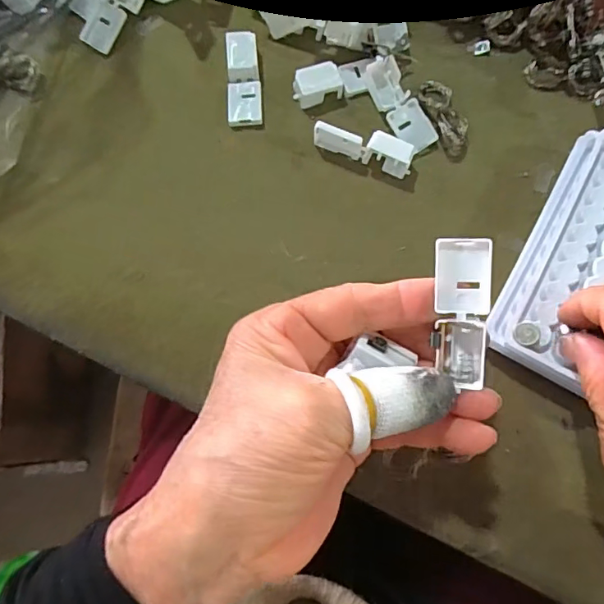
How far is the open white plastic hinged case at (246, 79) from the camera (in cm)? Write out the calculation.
Opposite edges: (242, 31), (245, 126)
True span ~ 5.5 cm
Span in pixels = sqrt((245 - 242)**2 + (126 - 31)**2) = 95 px
Focal length ~ 510 px
Depth = focal length * true span / span in pixels = 510 * 5.5 / 95 = 29.5 cm
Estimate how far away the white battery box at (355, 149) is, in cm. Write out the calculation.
Opposite edges: (314, 125), (411, 163)
True span ~ 5.7 cm
Span in pixels = sqrt((411 - 314)**2 + (163 - 125)**2) = 104 px
Depth = focal length * true span / span in pixels = 510 * 5.7 / 104 = 28.0 cm
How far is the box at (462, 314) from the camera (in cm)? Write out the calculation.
Opposite edges: (464, 238), (458, 391)
True span ~ 5.7 cm
Span in pixels = sqrt((464 - 458)**2 + (391 - 238)**2) = 153 px
Depth = focal length * true span / span in pixels = 510 * 5.7 / 153 = 19.0 cm
